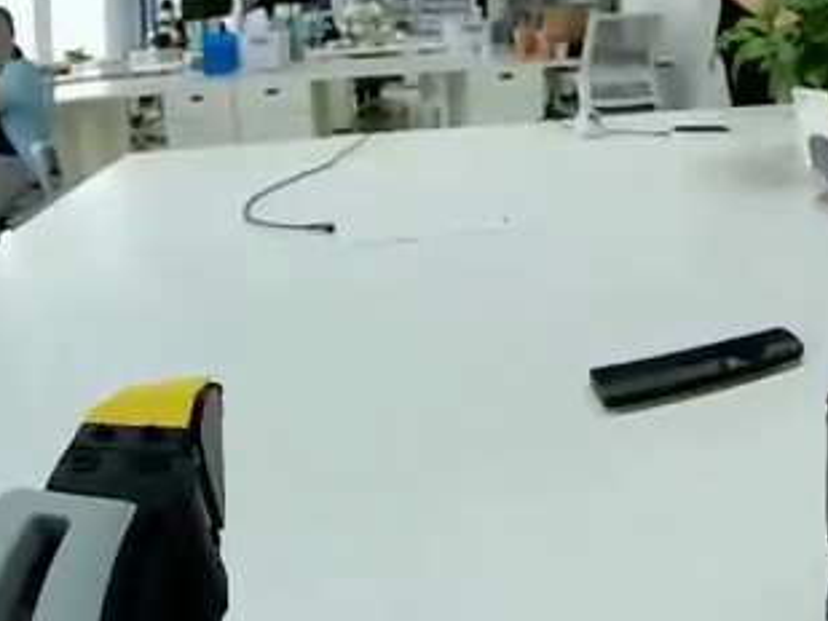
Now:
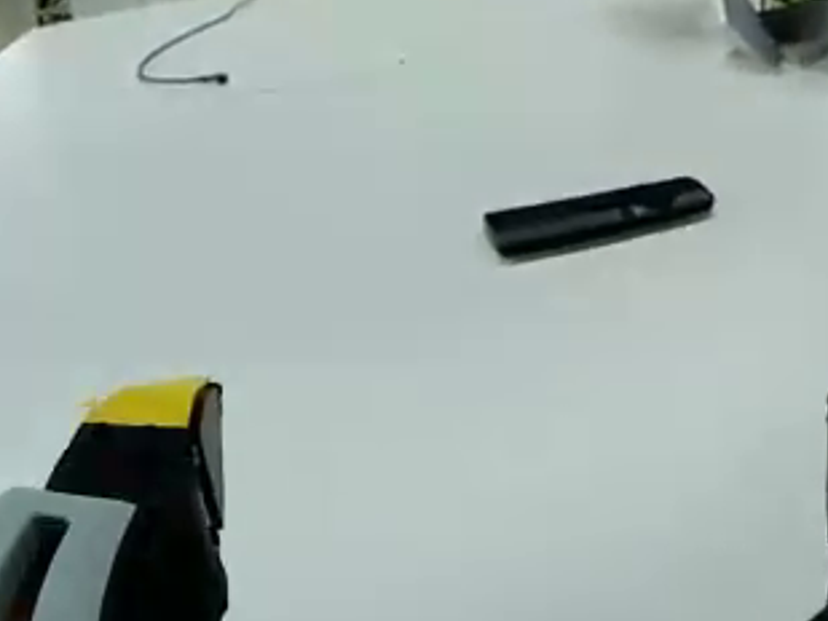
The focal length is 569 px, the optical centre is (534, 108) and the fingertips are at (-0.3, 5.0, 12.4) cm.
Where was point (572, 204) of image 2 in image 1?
[670, 359]
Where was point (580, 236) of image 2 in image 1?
[678, 388]
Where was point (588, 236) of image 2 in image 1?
[685, 388]
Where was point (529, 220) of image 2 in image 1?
[630, 374]
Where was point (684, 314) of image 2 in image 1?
[773, 457]
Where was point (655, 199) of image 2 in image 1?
[747, 351]
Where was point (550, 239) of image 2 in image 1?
[651, 391]
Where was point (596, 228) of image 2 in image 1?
[693, 380]
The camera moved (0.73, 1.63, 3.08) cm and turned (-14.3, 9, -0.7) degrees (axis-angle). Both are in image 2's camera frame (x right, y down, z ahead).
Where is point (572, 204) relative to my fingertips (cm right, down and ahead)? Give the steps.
Same point in image 1: (670, 359)
Lens distortion: too large to triangulate
Estimated depth ≈ 35.0 cm
Right of the camera = (x - centre x) * depth / focal length = (572 - 534) * 35.0 / 569 = 2.3 cm
Down from the camera = (y - centre y) * depth / focal length = (204 - 108) * 35.0 / 569 = 5.9 cm
Offset = (right, down, depth) - fingertips = (2.3, 5.9, 35.0) - (-0.3, 5.0, 12.4) = (2.6, 0.9, 22.6) cm
Between the fingers? no
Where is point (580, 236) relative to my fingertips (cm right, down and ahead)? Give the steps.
Same point in image 1: (678, 388)
Lens distortion: too large to triangulate
Estimated depth ≈ 32.9 cm
Right of the camera ≈ 2.7 cm
Down from the camera ≈ 7.6 cm
Offset = (right, down, depth) - fingertips = (2.7, 7.6, 32.9) - (-0.3, 5.0, 12.4) = (3.0, 2.6, 20.5) cm
Between the fingers? no
